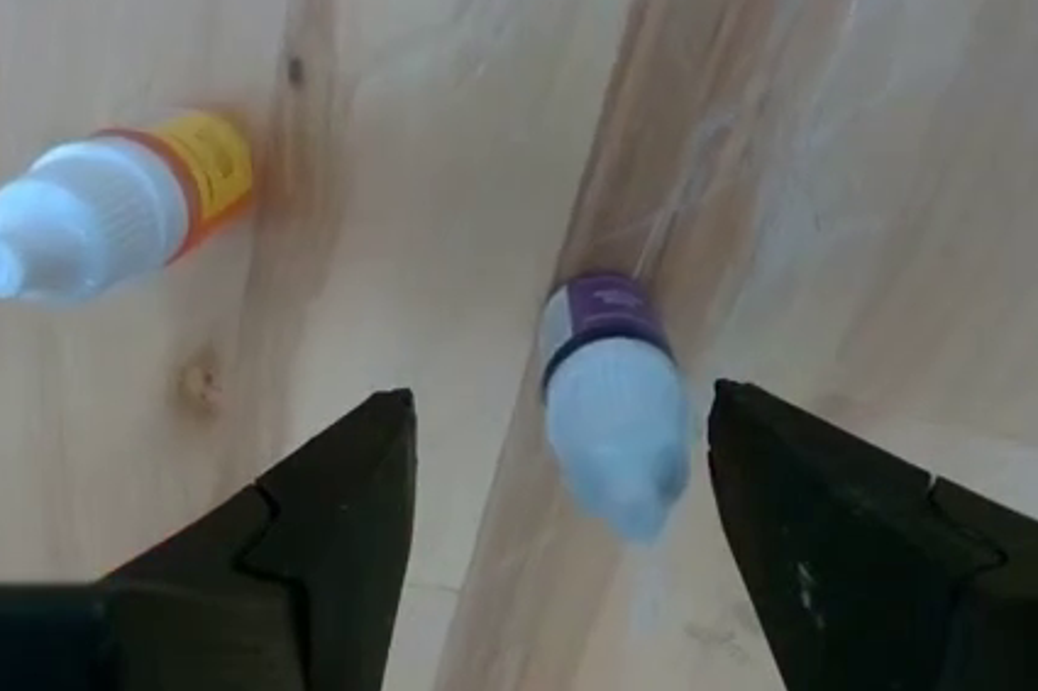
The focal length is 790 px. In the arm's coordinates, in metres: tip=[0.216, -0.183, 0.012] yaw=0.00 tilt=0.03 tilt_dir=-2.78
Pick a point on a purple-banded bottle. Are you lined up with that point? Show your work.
Purple-banded bottle: pixel (616, 394)
Going straight down, the gripper lands at: (555, 404)
Offset right in the picture: about 0.008 m
Offset up in the picture: about 0.005 m
Picture right, in the arm's axes = (cos(yaw), sin(yaw)) = (cos(0.00), sin(0.00)) = (1.000, 0.000)
Picture up, in the arm's axes = (-sin(yaw), cos(yaw)) = (0.000, 1.000)
Move = offset right * picture right + offset up * picture up = 0.008 * (1.000, 0.000) + 0.005 * (0.000, 1.000) = (0.008, 0.005) m
Target = tip + move = (0.216, -0.183) + (0.008, 0.005) = (0.224, -0.178) m
Length of the move = sqrt(0.008^2 + 0.005^2) = 0.009 m
Lined up (within 0.02 m)? 0.009 < 0.02, so yes
